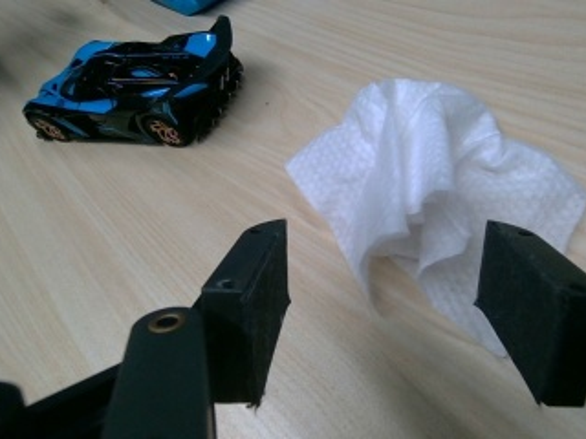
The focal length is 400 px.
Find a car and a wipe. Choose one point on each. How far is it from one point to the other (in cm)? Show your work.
Car: pixel (136, 92), depth: about 20.7 cm
Wipe: pixel (414, 172), depth: about 13.3 cm
Gap in the image plane: about 14.2 cm
Depth gap = 20.7 - 13.3 = 7.4 cm
Distance = sqrt(gap in the image plane^2 + depth gap^2) = sqrt(14.2^2 + 7.4^2) = 16.0 cm
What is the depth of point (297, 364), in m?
0.13
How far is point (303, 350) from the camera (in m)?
0.14
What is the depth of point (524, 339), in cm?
7.7
